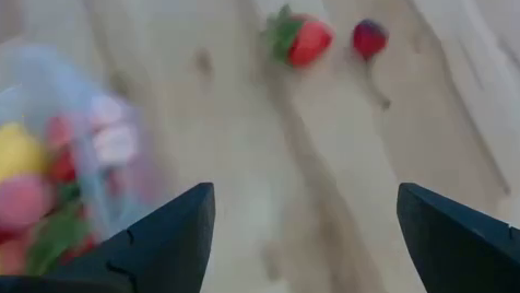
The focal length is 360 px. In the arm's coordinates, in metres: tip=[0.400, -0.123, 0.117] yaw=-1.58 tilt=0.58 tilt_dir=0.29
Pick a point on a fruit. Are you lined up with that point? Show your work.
Fruit: pixel (369, 36)
Going straight down, the gripper lands at: (335, 202)
Gap right in the picture ≈ 0.024 m
Gap up in the picture ≈ 0.099 m
Picture right, in the arm's axes = (cos(yaw), sin(yaw)) = (cos(-1.58), sin(-1.58)) = (-0.009, -1.000)
Picture up, in the arm's axes = (-sin(yaw), cos(yaw)) = (1.000, -0.009)
Move = gap right * picture right + gap up * picture up = 0.024 * (-0.009, -1.000) + 0.099 * (1.000, -0.009) = (0.099, -0.025) m
Goal = tip + move = (0.400, -0.123) + (0.099, -0.025) = (0.499, -0.148) m
Distance to move = sqrt(0.099^2 + (-0.025)^2) = 0.102 m
Lined up (within 0.02 m)? 0.102 >= 0.02, so no
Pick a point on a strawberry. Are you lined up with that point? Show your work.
Strawberry: pixel (299, 35)
Going straight down, the gripper lands at: (335, 202)
Gap right in the picture ≈ -0.018 m
Gap up in the picture ≈ 0.099 m
Picture right, in the arm's axes = (cos(yaw), sin(yaw)) = (cos(-1.58), sin(-1.58)) = (-0.009, -1.000)
Picture up, in the arm's axes = (-sin(yaw), cos(yaw)) = (1.000, -0.009)
Move = gap right * picture right + gap up * picture up = -0.018 * (-0.009, -1.000) + 0.099 * (1.000, -0.009) = (0.099, 0.017) m
Goal = tip + move = (0.400, -0.123) + (0.099, 0.017) = (0.499, -0.106) m
Distance to move = sqrt(0.099^2 + 0.017^2) = 0.100 m
Lined up (within 0.02 m)? 0.100 >= 0.02, so no
